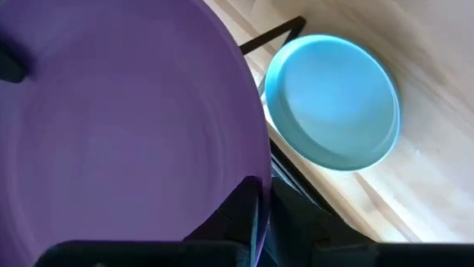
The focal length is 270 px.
- How far does the hand have to reach forward to get level with the pale blue-green plate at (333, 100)? Measure in millimetres.
= 245
- gripper pushed 500 mm where it points... still short of the black shelf post?
= No.
- How much do I need to move up or down, in my own frame, to center the gripper on the black shelf post? Measure in millimetres.
= up by 67
- Could you work out how far sideways the hand has to go to line up with the black shelf post? Measure in millimetres.
= right by 23
